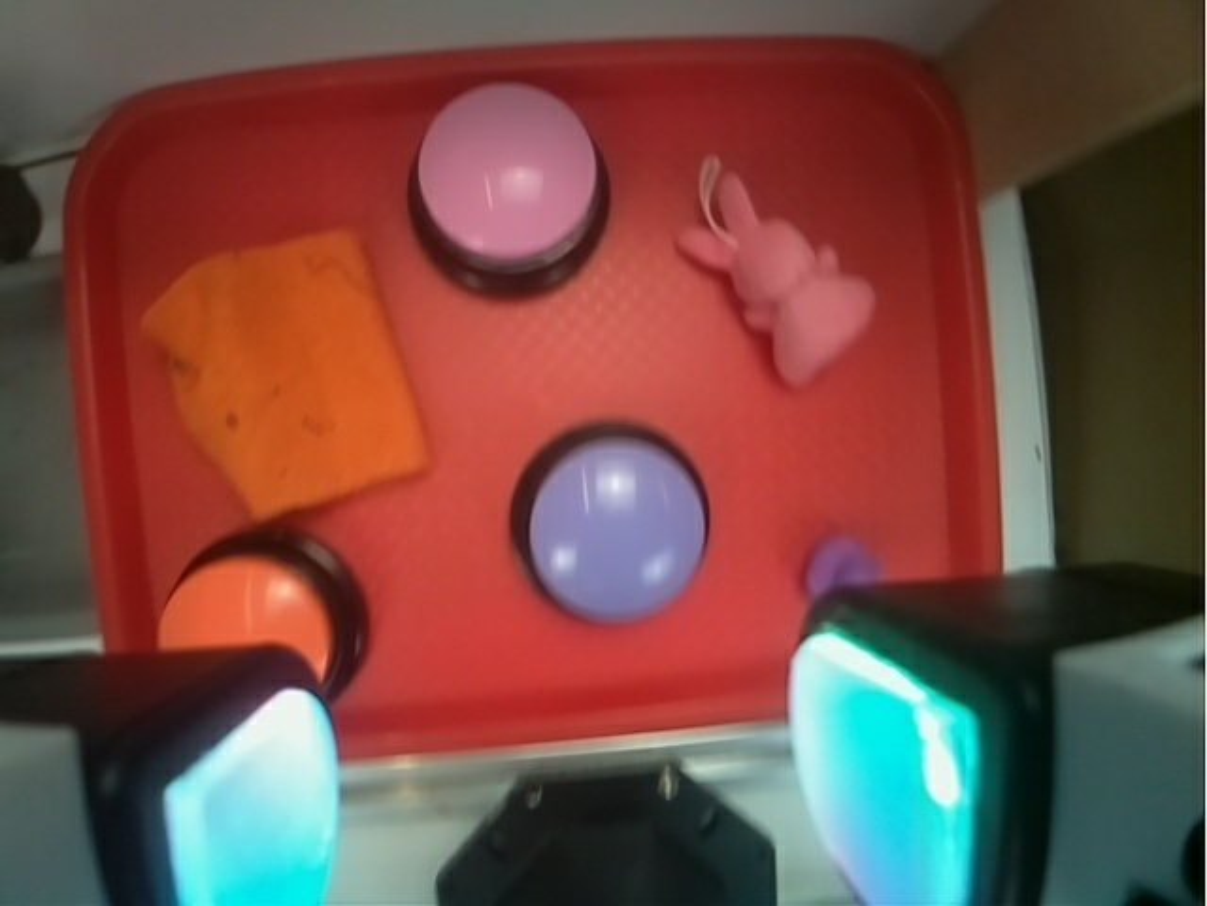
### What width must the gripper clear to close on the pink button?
7.1 centimetres

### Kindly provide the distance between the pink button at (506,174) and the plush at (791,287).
12.3 centimetres

